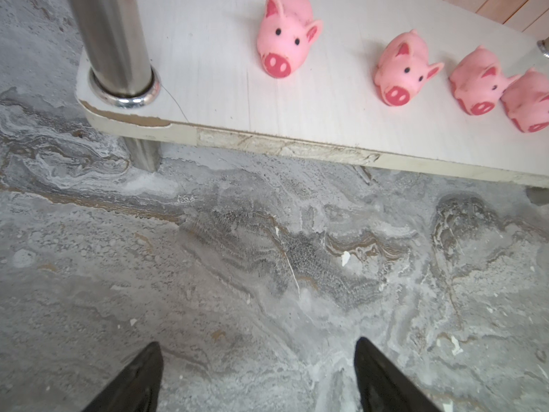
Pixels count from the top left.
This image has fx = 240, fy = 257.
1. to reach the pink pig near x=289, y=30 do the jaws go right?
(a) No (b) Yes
b
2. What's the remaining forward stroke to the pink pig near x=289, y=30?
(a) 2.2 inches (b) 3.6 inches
b
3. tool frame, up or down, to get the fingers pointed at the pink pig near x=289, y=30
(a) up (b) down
a
